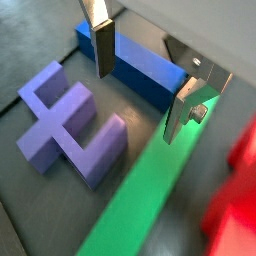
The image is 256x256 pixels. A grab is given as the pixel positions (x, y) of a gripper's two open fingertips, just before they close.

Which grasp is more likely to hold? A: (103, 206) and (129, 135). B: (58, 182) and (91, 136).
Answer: B

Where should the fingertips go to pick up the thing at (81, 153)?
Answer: [[20, 160], [83, 134]]

